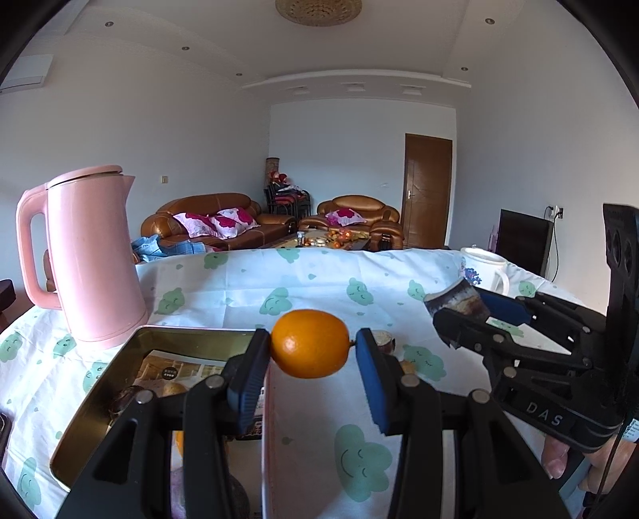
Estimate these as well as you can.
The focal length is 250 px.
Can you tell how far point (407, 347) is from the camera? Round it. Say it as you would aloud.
Twenty-eight centimetres.
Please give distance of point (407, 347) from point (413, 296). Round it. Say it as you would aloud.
Seventeen centimetres.
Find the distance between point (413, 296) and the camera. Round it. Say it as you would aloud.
Forty-two centimetres.
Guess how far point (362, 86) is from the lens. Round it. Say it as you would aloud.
Three hundred eight centimetres.
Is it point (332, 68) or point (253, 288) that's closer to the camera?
Point (253, 288).
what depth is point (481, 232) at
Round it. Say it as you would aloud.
Two hundred fifty-nine centimetres.
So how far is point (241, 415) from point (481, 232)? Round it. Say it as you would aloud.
Three hundred forty centimetres.
